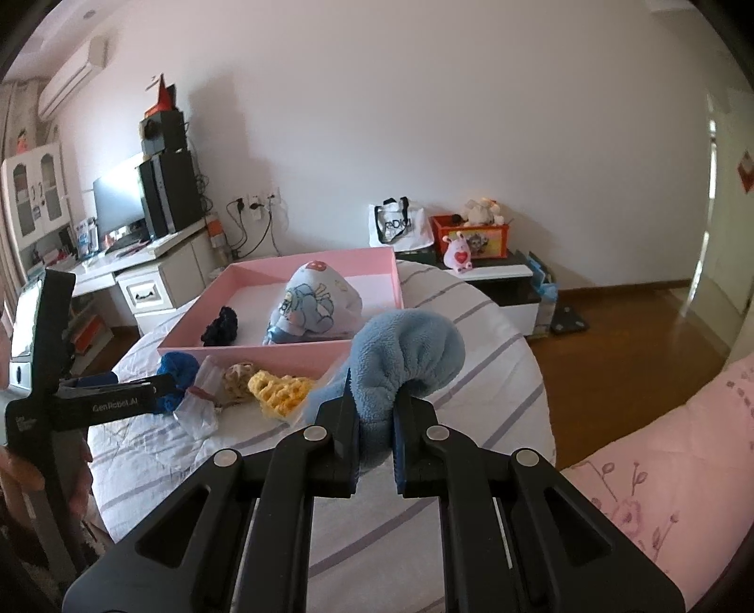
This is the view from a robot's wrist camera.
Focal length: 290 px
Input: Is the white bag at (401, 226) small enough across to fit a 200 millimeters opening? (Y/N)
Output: N
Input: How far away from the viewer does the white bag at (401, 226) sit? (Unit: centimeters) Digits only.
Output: 132.2
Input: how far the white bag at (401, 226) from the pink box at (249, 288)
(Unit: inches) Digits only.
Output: 37.7
